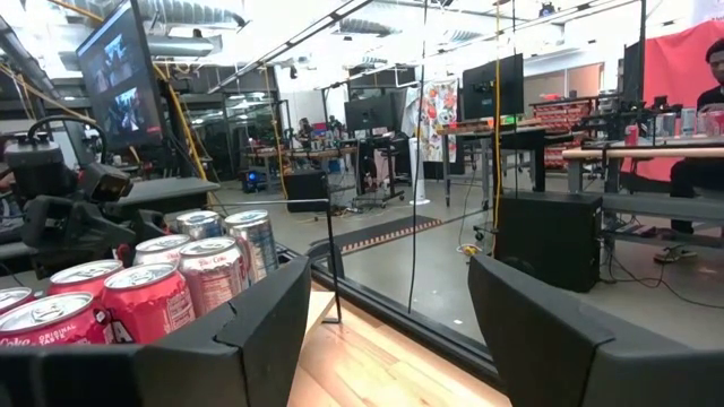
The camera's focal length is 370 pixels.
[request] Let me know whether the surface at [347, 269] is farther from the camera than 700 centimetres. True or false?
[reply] false
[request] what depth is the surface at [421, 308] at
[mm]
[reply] 2260 millimetres.
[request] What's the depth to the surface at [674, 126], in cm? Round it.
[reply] Approximately 215 centimetres.
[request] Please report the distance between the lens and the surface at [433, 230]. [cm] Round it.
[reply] About 382 centimetres.
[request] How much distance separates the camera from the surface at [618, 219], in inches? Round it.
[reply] Estimated at 96 inches.
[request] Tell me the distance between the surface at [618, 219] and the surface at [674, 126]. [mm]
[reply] Roughly 655 millimetres in a straight line.
